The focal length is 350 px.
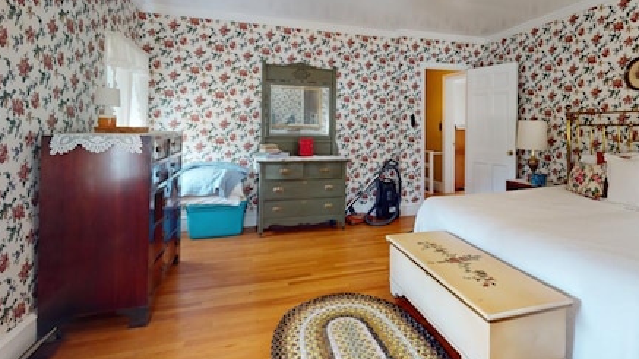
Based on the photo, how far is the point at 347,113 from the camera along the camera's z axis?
454cm

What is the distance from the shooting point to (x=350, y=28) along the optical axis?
4.37m

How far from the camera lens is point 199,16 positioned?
411 cm

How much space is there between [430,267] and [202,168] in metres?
2.90

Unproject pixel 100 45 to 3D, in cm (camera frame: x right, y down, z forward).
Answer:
(-165, -104, 292)

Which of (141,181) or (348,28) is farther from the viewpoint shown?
(348,28)

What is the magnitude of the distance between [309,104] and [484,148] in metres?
2.38

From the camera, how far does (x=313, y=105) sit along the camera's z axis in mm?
4455

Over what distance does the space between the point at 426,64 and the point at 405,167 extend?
1446 mm

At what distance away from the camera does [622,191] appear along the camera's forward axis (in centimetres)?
233

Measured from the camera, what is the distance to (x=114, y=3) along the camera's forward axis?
3220mm

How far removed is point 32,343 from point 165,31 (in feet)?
10.5

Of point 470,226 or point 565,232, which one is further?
point 470,226

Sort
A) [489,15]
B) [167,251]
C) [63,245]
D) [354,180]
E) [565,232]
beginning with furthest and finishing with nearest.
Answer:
1. [354,180]
2. [489,15]
3. [167,251]
4. [63,245]
5. [565,232]

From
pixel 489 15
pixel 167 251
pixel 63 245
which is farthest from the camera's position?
pixel 489 15

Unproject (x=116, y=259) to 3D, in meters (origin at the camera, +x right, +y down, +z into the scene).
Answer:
(-1.10, 0.43, 2.15)

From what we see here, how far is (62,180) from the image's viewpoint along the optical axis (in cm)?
208

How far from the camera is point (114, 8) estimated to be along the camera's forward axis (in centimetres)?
322

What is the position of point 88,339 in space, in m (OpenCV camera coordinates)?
(-1.21, 0.85, 2.14)

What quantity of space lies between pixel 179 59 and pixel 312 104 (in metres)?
1.56

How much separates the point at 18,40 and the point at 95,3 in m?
1.16

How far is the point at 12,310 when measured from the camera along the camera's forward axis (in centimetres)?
195
